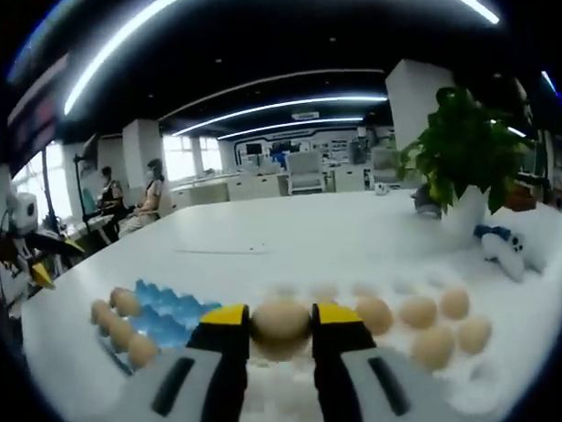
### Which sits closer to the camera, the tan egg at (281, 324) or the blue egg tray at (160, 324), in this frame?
tan egg

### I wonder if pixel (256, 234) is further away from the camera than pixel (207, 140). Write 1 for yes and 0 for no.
0

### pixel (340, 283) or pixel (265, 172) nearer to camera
pixel (340, 283)

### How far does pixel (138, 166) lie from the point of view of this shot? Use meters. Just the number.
3.20

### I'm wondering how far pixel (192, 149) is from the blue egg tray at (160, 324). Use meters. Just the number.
6.25

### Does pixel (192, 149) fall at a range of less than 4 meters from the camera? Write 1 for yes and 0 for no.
0

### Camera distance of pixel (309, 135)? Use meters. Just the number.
5.61

